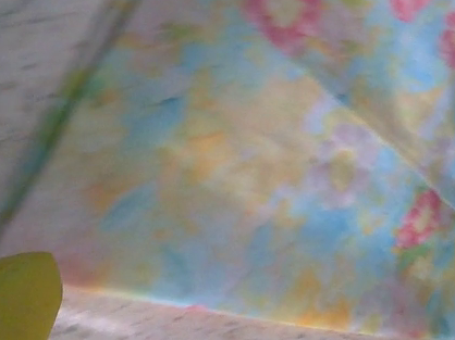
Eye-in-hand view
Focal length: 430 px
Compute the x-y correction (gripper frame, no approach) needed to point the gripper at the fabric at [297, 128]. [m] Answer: right: 0.015 / down: 0.027
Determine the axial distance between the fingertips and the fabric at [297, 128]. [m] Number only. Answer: 0.122
